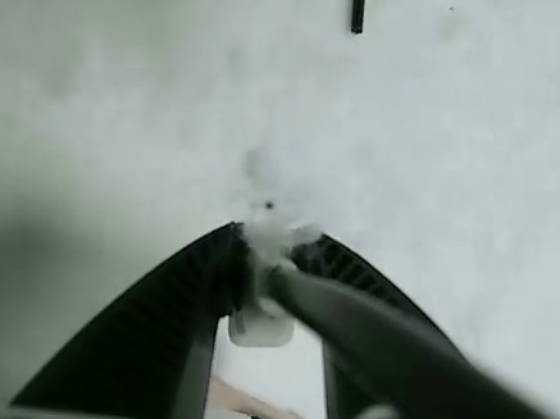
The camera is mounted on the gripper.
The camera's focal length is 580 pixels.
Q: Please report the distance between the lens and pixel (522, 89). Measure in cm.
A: about 21.9 cm
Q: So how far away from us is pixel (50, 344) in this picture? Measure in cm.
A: about 22.9 cm
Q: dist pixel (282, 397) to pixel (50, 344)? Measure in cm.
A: about 9.3 cm
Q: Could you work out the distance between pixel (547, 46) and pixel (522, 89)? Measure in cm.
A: about 1.8 cm
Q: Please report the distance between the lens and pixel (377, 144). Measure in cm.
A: about 22.0 cm
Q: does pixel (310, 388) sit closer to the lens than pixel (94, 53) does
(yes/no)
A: no
